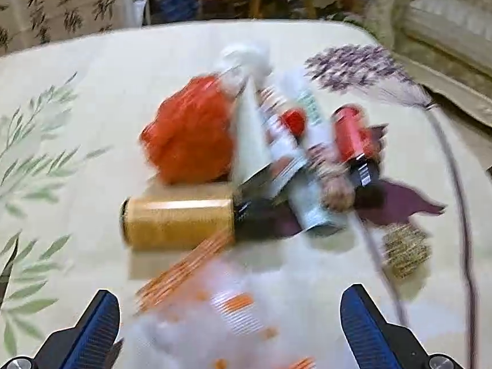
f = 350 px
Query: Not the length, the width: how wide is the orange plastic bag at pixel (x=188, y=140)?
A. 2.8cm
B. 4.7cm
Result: B. 4.7cm
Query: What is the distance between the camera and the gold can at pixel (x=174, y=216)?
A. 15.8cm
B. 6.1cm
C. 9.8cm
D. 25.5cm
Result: A. 15.8cm
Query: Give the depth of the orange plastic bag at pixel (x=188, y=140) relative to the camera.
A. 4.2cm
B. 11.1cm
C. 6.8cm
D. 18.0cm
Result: D. 18.0cm
